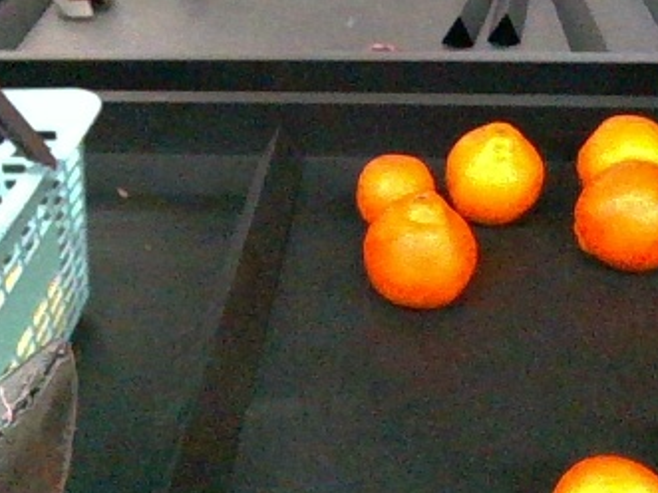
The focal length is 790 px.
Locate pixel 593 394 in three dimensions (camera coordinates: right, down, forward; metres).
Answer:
(0.206, 0.115, 0.624)

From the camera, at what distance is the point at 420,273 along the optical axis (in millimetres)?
672

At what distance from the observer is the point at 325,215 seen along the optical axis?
819mm

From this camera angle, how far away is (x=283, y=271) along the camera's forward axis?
0.76 metres

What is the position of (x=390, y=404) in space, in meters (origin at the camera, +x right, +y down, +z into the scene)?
(0.048, 0.123, 0.632)

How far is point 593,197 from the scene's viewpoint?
28.41 inches

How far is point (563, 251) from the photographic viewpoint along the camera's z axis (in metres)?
0.76

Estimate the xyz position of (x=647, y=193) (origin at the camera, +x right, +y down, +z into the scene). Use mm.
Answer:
(280, -47, 693)

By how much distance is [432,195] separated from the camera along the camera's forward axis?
2.357 ft

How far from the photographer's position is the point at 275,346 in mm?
684

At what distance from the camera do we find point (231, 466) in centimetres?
58.9

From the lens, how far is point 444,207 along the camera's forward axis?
2.316ft
